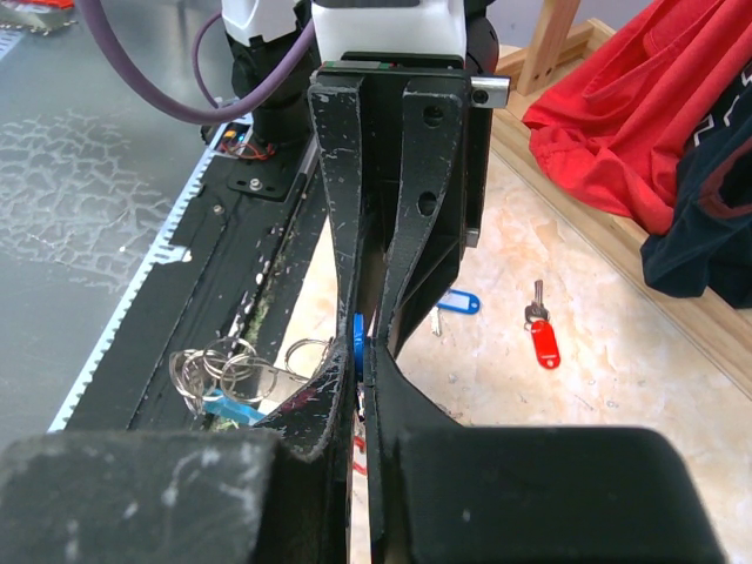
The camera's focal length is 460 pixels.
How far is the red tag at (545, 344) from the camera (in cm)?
44.1
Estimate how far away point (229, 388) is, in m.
0.422
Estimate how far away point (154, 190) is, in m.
0.520
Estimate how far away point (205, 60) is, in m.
0.636
